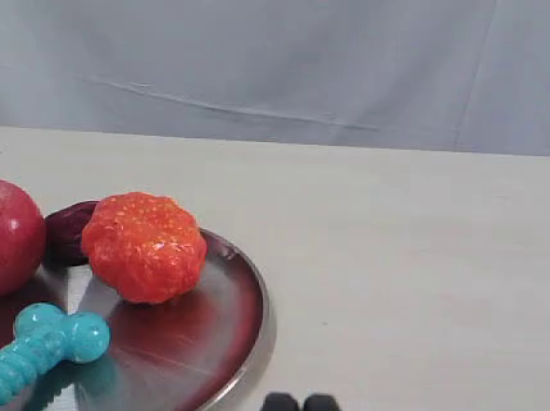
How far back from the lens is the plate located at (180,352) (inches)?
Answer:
15.6 in
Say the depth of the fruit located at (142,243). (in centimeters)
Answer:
40.7 cm
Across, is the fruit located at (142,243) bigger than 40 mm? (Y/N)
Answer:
Y
